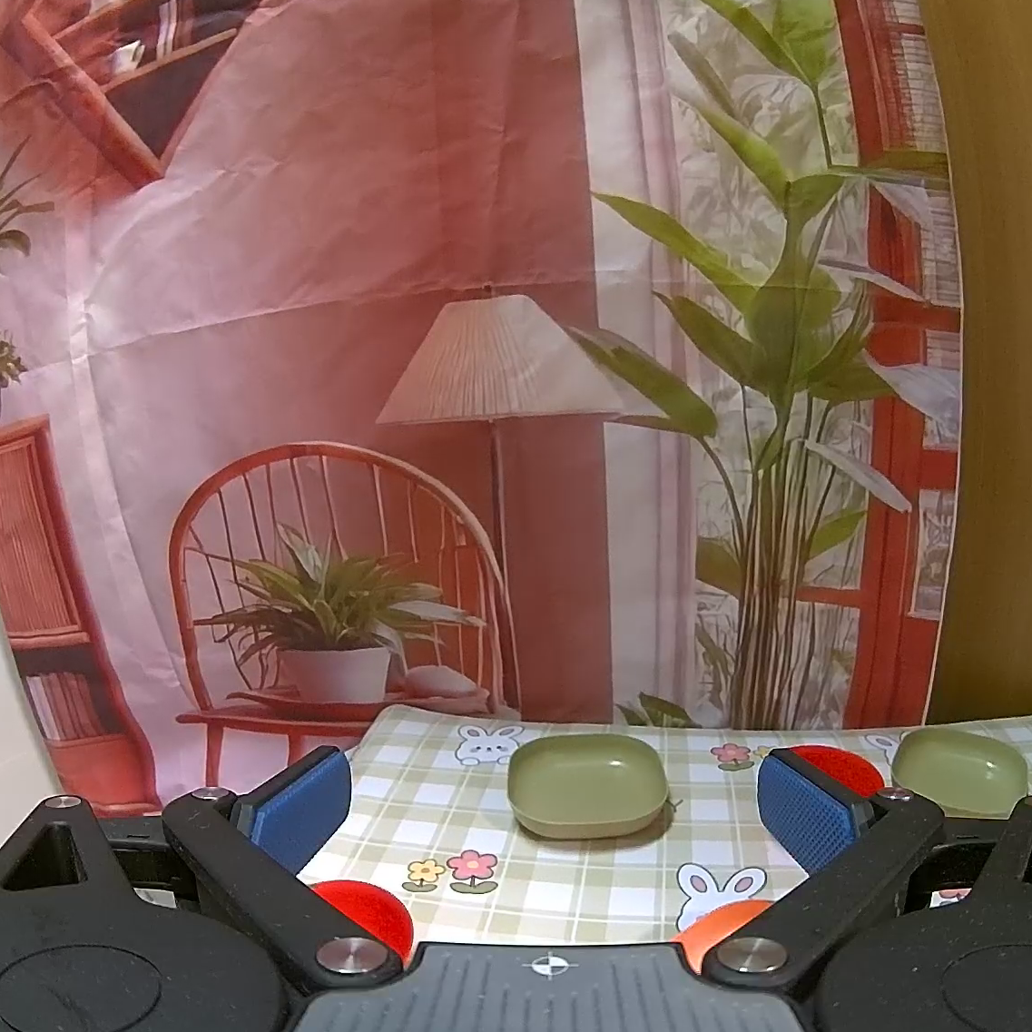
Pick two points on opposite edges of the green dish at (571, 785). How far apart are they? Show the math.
True size ≈ 14.9 cm
Edges: (508, 791), (666, 781)
Size in the image = √((666 - 508)² + (791 - 781)²) = 158 px
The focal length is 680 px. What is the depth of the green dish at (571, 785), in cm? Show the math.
Depth = focal length · true size / size in the image = 680 · 14.9 / 158 = 64.1 cm
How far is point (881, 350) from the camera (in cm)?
59.8
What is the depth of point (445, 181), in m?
0.559
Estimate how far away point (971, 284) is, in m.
0.581
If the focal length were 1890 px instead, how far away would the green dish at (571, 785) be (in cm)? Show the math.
Depth = focal length · true size / size in the image = 1890 · 14.9 / 158 = 178.2 cm
